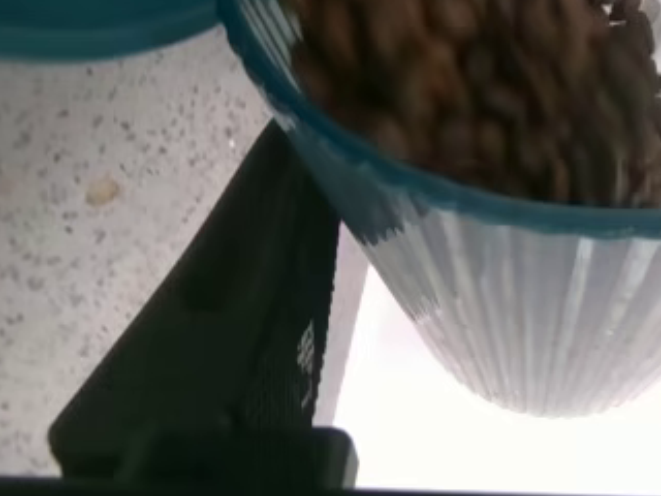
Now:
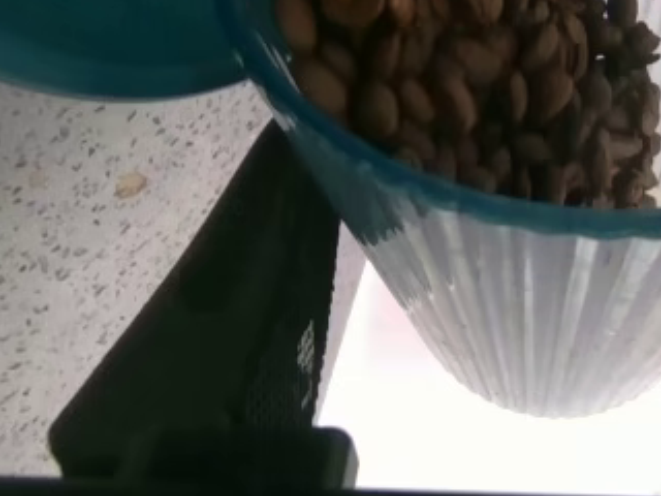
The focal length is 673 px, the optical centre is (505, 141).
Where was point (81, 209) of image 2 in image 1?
[51, 217]
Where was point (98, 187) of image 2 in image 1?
[67, 194]
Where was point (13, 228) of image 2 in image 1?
out of view
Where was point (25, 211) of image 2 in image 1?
out of view
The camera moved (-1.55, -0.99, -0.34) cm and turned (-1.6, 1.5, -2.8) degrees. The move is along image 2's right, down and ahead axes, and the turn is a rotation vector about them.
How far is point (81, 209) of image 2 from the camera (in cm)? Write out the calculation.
Same point in image 1: (51, 217)
Lens distortion: small
With the camera's turn undone = (51, 217) rotated by (1.6, -1.5, 2.8) degrees = (23, 176)
Shift in x = 23 - 81 = -58 px
Pixels from centre = 23 - 505 = -482 px
Depth = (focal length · move right - pixels from centre · move ahead) / shift = (673 · (-1.55) - (-482) · (-0.34)) / (-58) = (-1043.15 - 163.88) / (-58) = -1207.03 / (-58) = 20.8 cm
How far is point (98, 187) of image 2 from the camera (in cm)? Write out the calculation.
Same point in image 1: (67, 194)
Lens distortion: small
With the camera's turn undone = (67, 194) rotated by (1.6, -1.5, 2.8) degrees = (40, 154)
Shift in x = 40 - 98 = -58 px
Pixels from centre = 40 - 505 = -465 px
Depth = (focal length · move right - pixels from centre · move ahead) / shift = (673 · (-1.55) - (-465) · (-0.34)) / (-58) = (-1043.15 - 158.1) / (-58) = -1201.25 / (-58) = 20.7 cm
